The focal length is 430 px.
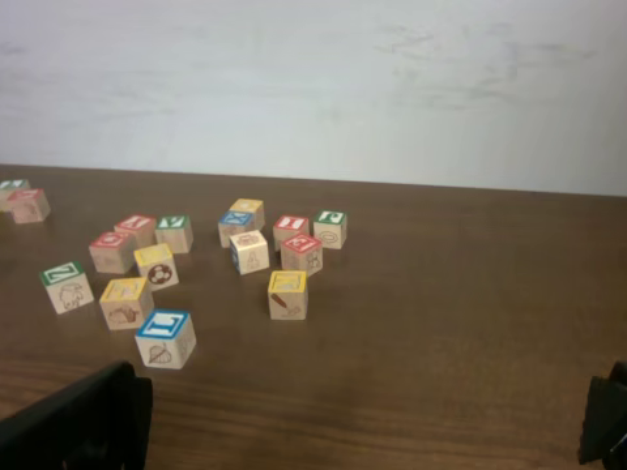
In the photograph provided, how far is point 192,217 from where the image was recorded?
541 millimetres

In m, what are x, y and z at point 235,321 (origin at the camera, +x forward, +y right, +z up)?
(0.369, -0.066, -0.074)

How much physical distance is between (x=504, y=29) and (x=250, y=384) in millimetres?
495

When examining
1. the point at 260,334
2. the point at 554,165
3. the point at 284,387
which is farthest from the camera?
the point at 554,165

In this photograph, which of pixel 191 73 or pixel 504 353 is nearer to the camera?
pixel 504 353

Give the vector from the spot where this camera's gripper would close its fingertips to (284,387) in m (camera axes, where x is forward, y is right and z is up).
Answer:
(0.212, -0.028, -0.075)

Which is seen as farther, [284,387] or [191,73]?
[191,73]

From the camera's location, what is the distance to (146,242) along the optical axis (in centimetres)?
46.1

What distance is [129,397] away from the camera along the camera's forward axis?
0.089m

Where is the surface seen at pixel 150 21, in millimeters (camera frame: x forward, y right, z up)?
(570, -212, 281)

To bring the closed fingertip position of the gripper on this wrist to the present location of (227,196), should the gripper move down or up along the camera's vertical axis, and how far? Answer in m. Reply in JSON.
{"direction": "up", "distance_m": 0.088}

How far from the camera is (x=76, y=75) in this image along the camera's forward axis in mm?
625

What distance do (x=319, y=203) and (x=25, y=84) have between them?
0.468 meters

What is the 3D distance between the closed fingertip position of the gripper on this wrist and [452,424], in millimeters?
218

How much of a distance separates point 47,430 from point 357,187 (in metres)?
0.565

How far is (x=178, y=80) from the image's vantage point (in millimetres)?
603

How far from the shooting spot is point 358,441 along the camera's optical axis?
0.266 m

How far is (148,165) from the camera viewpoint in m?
0.678

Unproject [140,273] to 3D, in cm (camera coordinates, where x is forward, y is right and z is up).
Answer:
(40.7, -16.0, -3.6)

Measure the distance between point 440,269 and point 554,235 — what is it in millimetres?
168

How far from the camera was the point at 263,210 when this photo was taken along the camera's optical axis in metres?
0.504

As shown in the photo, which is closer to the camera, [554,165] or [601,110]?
[601,110]

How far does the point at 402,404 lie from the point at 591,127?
0.475 m

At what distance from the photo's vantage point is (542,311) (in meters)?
0.367

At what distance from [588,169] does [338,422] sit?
51.3 centimetres

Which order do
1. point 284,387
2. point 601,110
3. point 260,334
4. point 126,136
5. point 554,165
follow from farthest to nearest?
point 126,136 > point 554,165 > point 601,110 > point 260,334 > point 284,387

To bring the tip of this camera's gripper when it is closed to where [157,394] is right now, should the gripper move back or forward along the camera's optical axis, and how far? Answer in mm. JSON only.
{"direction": "forward", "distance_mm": 212}
